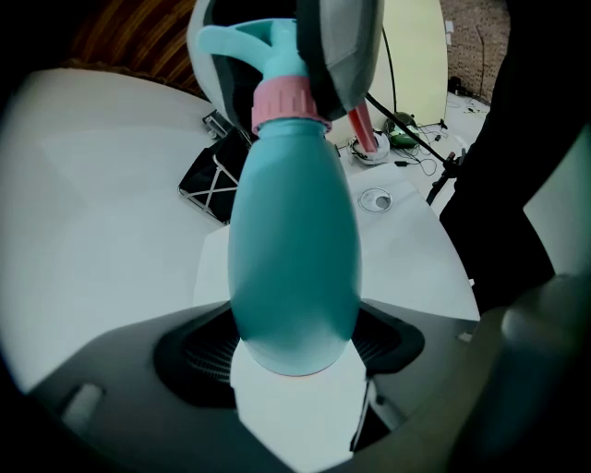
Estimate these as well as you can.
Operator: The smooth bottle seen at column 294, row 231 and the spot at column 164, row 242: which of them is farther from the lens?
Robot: The farther one is the spot at column 164, row 242.
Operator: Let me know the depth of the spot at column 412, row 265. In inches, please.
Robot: Maybe 7.2 inches.
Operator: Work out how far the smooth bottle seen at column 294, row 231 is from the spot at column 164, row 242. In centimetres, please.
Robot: Roughly 121.4 centimetres in a straight line.
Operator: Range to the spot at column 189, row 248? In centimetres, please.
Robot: Roughly 99.7 centimetres from the viewpoint.
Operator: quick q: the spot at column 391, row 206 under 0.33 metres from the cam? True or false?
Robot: true
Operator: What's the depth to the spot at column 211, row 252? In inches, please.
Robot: Depth: 15.8 inches.
